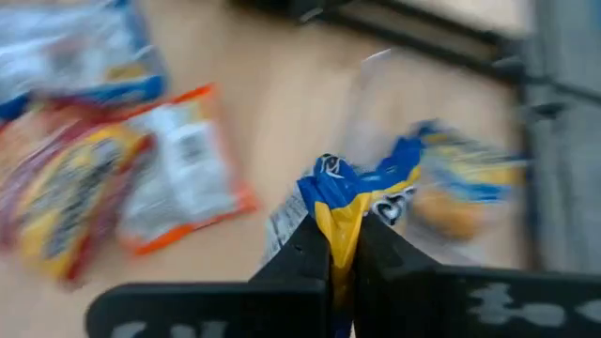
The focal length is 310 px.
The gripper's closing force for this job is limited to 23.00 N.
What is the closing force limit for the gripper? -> The closing force limit is 23.00 N.
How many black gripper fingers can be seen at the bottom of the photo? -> There are two black gripper fingers.
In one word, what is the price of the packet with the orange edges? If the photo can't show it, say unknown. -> Unknown
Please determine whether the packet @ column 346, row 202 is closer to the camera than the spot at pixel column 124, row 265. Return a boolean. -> true
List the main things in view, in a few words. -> Several colourful packets, black gripper fingers, light-coloured surface, dark frame
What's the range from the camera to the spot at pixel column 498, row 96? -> It's about 41.7 cm away.
